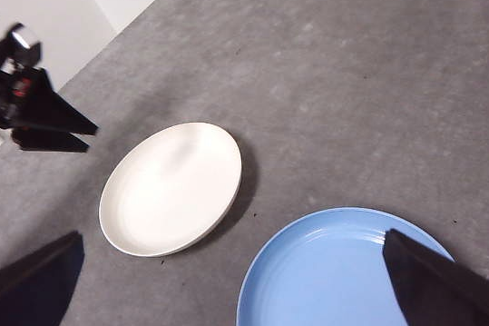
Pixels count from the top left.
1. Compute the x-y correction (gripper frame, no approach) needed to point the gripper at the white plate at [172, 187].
left 0.081 m; down 0.178 m
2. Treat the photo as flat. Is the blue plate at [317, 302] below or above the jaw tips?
below
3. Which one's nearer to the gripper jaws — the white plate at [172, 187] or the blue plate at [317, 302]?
the blue plate
